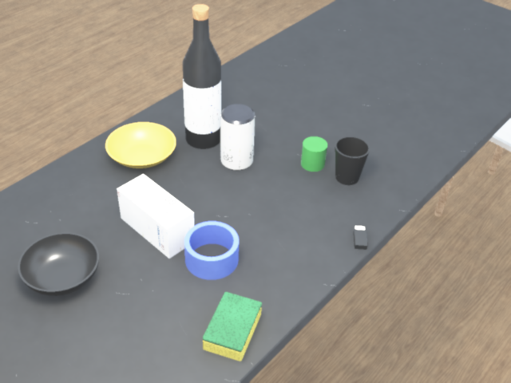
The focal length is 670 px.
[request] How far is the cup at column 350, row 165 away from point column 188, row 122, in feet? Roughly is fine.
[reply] 1 foot
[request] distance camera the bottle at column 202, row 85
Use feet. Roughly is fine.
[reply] 4 feet
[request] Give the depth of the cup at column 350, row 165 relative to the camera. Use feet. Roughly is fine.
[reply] 4 feet
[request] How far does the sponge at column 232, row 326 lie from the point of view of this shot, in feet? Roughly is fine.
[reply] 3 feet
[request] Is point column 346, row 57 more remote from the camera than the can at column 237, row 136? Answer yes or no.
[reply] Yes
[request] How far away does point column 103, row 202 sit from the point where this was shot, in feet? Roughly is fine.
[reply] 4 feet
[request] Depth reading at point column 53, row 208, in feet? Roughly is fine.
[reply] 4 feet
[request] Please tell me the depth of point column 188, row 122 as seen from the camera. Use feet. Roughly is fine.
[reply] 4 feet
